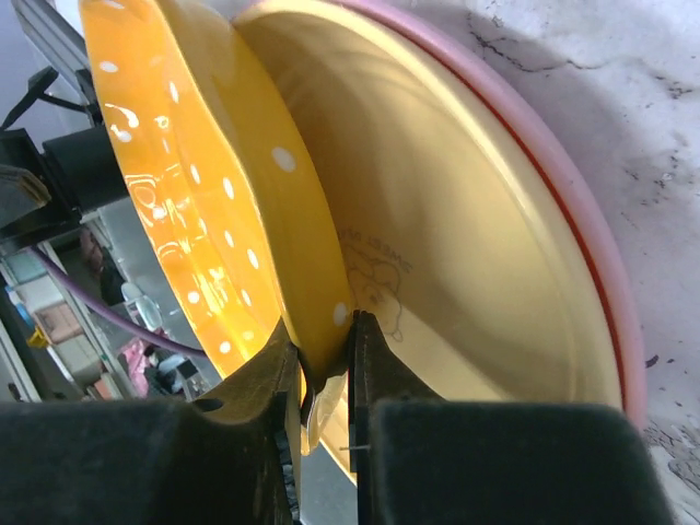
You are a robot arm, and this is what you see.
- Tell me if point column 633, row 95 is beyond 4 cm from the camera. (yes/no)
- Yes
- Estimate the true distance between point column 556, row 127 and point column 94, row 361. Roughly is fine.
- Roughly 237 cm
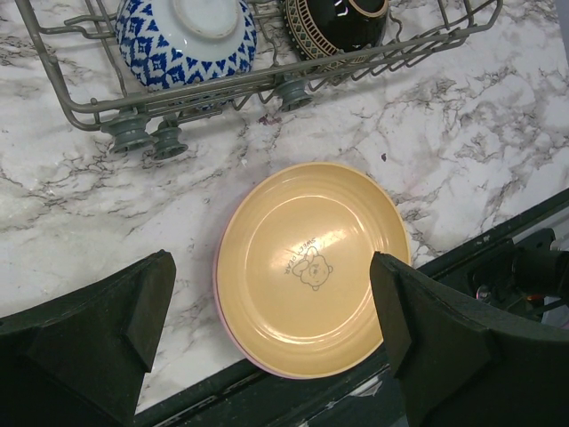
- Tell me if point column 164, row 402 is beyond 60 cm from the camera. (yes/no)
- No
- Estimate the true distance between point column 144, row 36 and point column 55, row 189. Roughly is fine.
- Roughly 13 cm
